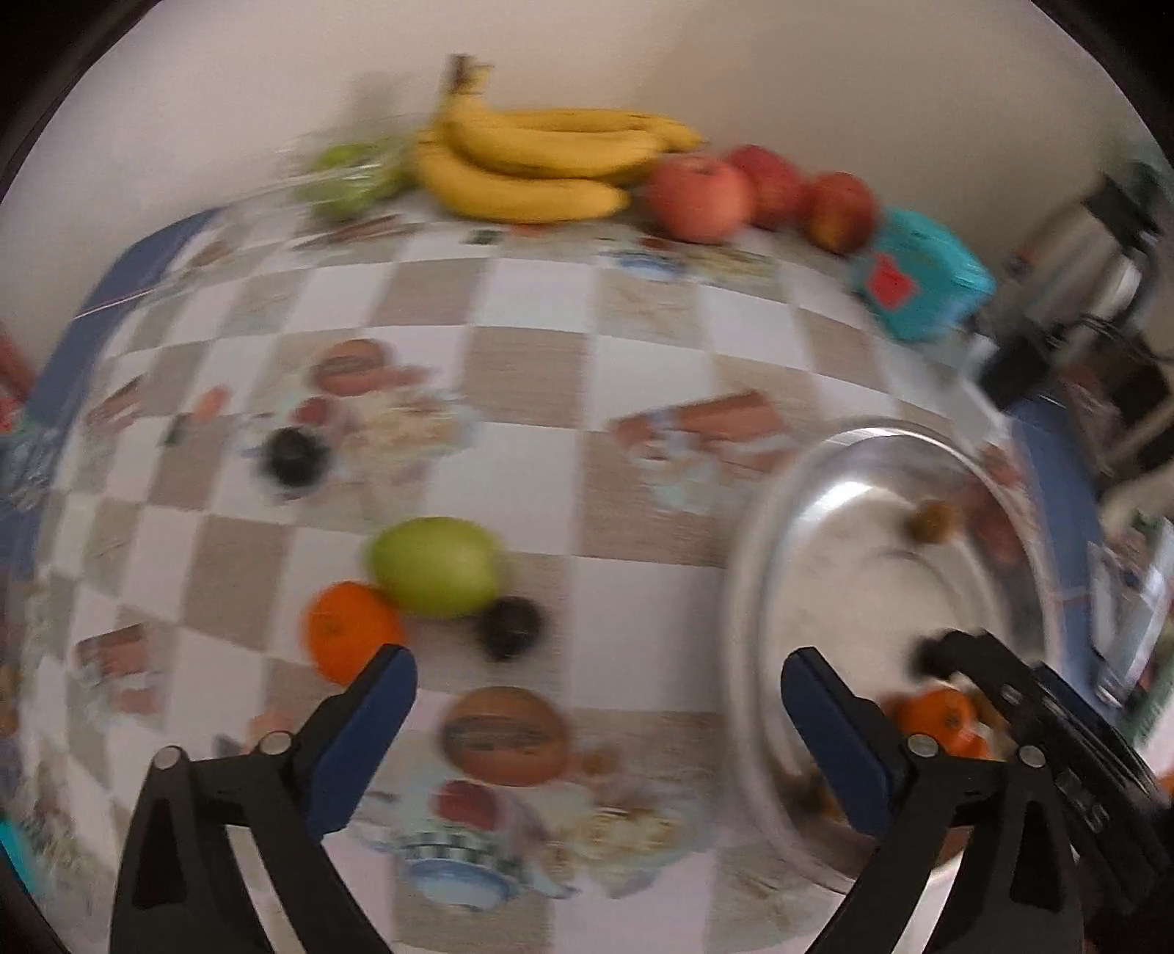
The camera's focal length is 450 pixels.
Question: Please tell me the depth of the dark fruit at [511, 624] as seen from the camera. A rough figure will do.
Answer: 153 millimeters.

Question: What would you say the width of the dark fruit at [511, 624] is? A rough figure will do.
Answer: 25 millimeters.

